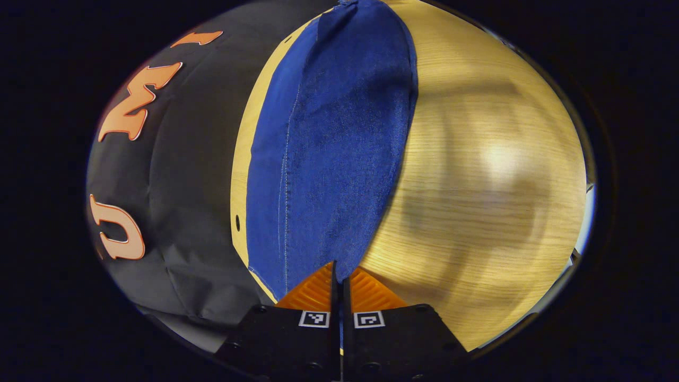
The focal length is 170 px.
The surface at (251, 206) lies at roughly 34 cm from the camera.
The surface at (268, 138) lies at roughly 27 cm from the camera.
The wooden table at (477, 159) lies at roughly 7 cm from the camera.
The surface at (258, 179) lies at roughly 30 cm from the camera.
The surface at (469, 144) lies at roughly 8 cm from the camera.
